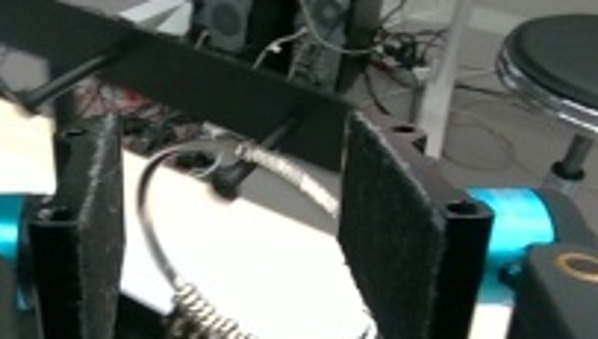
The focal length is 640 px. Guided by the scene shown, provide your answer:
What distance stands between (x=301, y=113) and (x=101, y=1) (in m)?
2.16

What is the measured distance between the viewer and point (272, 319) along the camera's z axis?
0.37m

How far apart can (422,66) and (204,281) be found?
170.2 cm

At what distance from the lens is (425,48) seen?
207.8 cm

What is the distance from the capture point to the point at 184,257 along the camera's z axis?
402 mm

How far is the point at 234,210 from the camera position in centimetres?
44.9

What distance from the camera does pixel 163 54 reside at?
0.656ft

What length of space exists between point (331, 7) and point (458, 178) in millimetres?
520

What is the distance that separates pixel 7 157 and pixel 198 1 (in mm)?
1190

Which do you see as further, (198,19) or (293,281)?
(198,19)

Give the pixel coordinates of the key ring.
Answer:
(251, 275)

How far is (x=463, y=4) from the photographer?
5.549 ft

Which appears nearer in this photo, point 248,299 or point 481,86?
point 248,299

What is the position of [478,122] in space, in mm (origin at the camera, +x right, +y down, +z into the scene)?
(474, -125, 1859)

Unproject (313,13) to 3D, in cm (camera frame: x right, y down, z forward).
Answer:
(2.9, -39.3, 166.9)

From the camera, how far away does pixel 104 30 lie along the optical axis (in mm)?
203

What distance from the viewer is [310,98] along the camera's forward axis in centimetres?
18.8

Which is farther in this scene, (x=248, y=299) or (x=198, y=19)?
(x=198, y=19)
